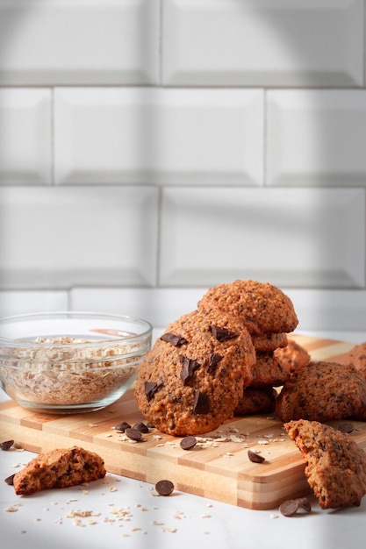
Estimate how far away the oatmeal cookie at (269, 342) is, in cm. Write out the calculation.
Opposite edges: (253, 345), (287, 339)
True size ≈ 1.9 cm
Size in pixels = √((287 - 253)² + (345 - 339)²) = 35 px
Focal length ≈ 1420 px
Depth = focal length · true size / size in pixels = 1420 · 1.9 / 35 = 77.1 cm
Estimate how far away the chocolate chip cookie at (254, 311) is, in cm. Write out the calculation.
Opposite edges: (211, 287), (295, 328)
True size ≈ 5.3 cm
Size in pixels = √((295 - 211)² + (328 - 287)²) = 93 px
Depth = focal length · true size / size in pixels = 1420 · 5.3 / 93 = 80.9 cm
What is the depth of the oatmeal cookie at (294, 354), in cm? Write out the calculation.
Opposite edges: (288, 339), (309, 362)
True size ≈ 1.9 cm
Size in pixels = √((309 - 288)² + (362 - 339)²) = 31 px
Depth = focal length · true size / size in pixels = 1420 · 1.9 / 31 = 87.0 cm
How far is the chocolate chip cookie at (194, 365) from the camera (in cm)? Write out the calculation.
Opposite edges: (196, 310), (196, 435)
True size ≈ 6.8 cm
Size in pixels = 435 - 310 = 125 px
Depth = focal length · true size / size in pixels = 1420 · 6.8 / 125 = 77.2 cm
